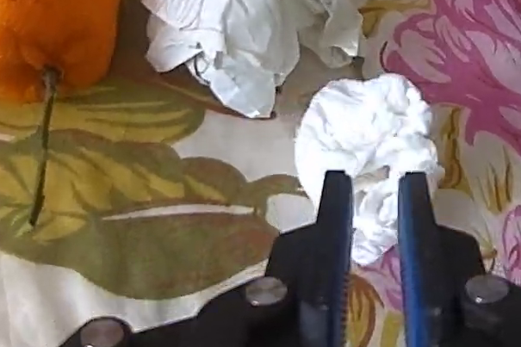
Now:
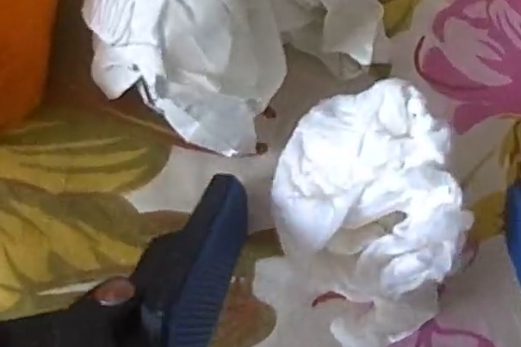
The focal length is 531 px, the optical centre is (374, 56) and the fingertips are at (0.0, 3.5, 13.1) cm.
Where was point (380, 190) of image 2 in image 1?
[387, 148]
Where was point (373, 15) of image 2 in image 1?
[356, 22]
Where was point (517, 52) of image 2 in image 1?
[456, 58]
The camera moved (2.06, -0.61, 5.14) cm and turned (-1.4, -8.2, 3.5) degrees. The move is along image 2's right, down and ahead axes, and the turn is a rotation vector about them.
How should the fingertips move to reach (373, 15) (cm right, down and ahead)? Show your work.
In image 1: (356, 22)
Lens distortion: small
Corrected for the turn = (356, 22) rotated by (1.4, 8.2, -3.5) degrees = (430, 8)
Parallax in x = 430 - 373 = 57 px
Pixels from centre = 430 - 374 = 56 px
Depth = (focal length * move right - pixels from centre * move ahead) / parallax = (531 * 2.06 - 56 * 5.14) / 57 = (1093.86 - 287.84) / 57 = 806.02 / 57 = 14.1 cm
Right of the camera = (x - centre x) * depth / focal length = (373 - 374) * 14.1 / 531 = 0.0 cm
Down from the camera = (y - centre y) * depth / focal length = (15 - 56) * 14.1 / 531 = -1.1 cm
Offset = (right, down, depth) - fingertips = (0.0, -1.1, 14.1) - (0.0, 3.5, 13.1) = (0.0, -4.6, 1.0) cm
If I closed now, would that point be between the fingertips? no
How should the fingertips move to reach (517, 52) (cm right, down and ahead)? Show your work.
In image 1: (456, 58)
Lens distortion: too large to triangulate
Depth ~ 17.1 cm
Right of the camera = (x - centre x) * depth / focal length = (517 - 374) * 17.1 / 531 = 4.6 cm
Down from the camera = (y - centre y) * depth / focal length = (52 - 56) * 17.1 / 531 = -0.1 cm
Offset = (right, down, depth) - fingertips = (4.6, -0.1, 17.1) - (0.0, 3.5, 13.1) = (4.6, -3.6, 4.0) cm
If I closed now, would that point be between the fingertips? no
